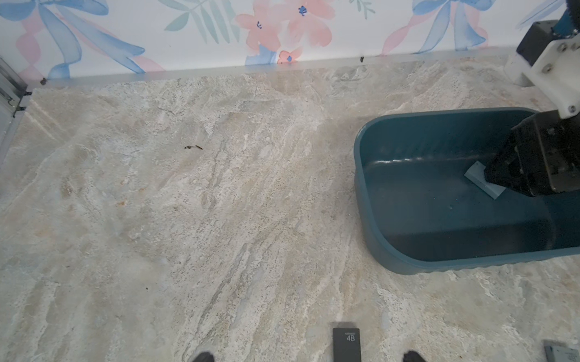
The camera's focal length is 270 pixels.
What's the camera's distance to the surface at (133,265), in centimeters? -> around 29.5cm
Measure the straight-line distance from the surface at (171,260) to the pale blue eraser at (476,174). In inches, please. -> around 14.4in
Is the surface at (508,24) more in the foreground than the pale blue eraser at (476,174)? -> nope
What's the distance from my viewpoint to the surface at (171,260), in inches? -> around 11.7in
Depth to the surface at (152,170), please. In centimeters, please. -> around 35.6cm
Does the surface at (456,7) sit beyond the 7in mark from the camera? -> yep
